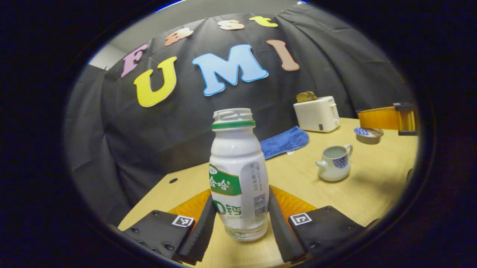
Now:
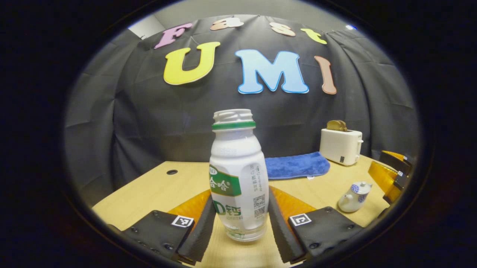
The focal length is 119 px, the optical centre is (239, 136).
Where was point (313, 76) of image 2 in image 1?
[270, 59]
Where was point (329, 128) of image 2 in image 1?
[300, 102]
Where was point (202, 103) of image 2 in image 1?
[178, 114]
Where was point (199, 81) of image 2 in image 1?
[169, 97]
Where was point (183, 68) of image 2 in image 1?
[152, 89]
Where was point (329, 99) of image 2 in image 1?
[294, 76]
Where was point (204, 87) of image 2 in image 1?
[175, 100]
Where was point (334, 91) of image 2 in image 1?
[296, 67]
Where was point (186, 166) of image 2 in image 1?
[184, 172]
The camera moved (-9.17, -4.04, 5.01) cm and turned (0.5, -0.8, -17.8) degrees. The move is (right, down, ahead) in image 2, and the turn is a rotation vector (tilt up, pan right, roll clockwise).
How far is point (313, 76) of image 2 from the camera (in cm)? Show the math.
Same point in image 1: (270, 59)
Lens distortion: too large to triangulate
Depth by eye ≈ 52.1 cm
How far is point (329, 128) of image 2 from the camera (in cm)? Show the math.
Same point in image 1: (300, 102)
Lens distortion: too large to triangulate
Depth by eye ≈ 50.0 cm
